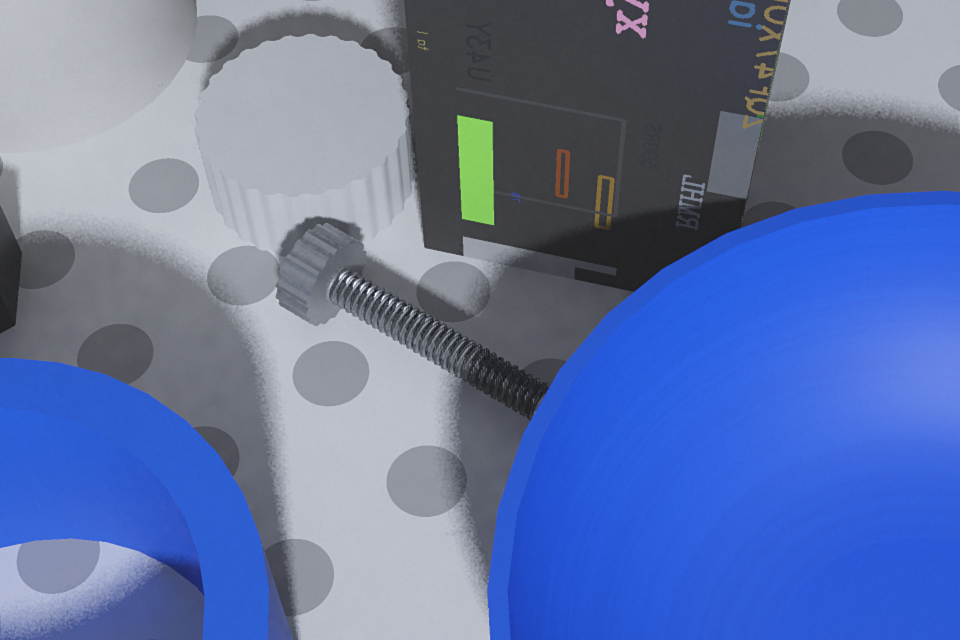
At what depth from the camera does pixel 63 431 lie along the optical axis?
0.24m

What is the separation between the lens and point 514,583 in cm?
22.7

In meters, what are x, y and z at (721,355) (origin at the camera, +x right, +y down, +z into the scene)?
(0.043, 0.006, 0.268)

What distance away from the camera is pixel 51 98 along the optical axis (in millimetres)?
319

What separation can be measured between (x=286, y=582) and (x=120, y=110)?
120mm

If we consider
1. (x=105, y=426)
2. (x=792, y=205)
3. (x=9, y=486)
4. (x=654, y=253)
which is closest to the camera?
(x=105, y=426)

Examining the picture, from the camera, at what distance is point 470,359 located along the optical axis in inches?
11.18

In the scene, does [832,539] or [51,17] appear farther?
[51,17]

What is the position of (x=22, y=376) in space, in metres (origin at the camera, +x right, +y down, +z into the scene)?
(-0.074, 0.009, 0.242)

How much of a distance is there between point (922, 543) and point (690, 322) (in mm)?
59

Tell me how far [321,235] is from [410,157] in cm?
3.4

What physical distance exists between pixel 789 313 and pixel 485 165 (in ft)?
0.21

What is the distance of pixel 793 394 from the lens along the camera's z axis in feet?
0.90

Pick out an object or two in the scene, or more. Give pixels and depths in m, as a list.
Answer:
- bolt [340,285]: 0.294 m

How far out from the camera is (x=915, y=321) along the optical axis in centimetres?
27.4

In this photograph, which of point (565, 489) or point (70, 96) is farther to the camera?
point (70, 96)

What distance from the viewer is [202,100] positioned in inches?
12.23

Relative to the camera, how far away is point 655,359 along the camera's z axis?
0.852 feet
